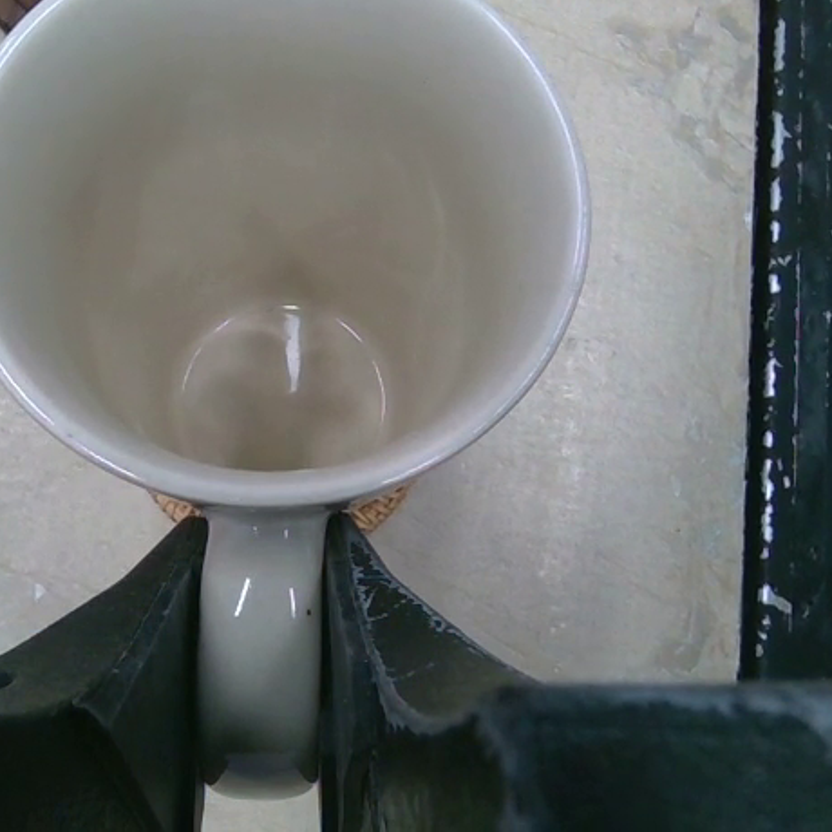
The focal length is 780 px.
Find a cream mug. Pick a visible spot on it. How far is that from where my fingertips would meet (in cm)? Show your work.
Where the fingertips would meet: pixel (270, 536), depth ≈ 14.8 cm
Cream mug: pixel (264, 194), depth ≈ 16.2 cm
Ahead = object depth - fingertip depth = 16.2 - 14.8 = 1.4 cm
Right of the fingertips ≈ -0.2 cm
Down from the fingertips ≈ -6.9 cm
Straight-line distance = √(ahead² + right² + down²) = √(1.4² + (-0.2)² + (-6.9)²) = 7.0 cm
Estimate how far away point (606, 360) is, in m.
0.27
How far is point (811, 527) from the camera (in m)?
0.25
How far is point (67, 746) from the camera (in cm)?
5.8
